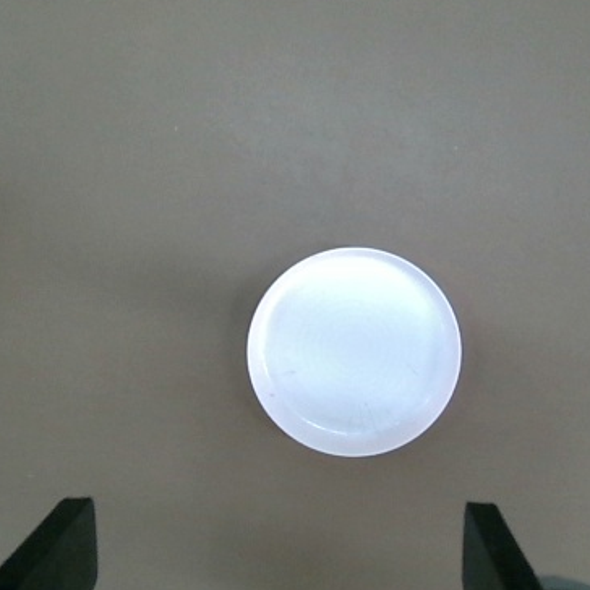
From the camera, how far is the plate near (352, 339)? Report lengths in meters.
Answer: 0.556 meters
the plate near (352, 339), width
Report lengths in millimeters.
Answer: 186 millimeters
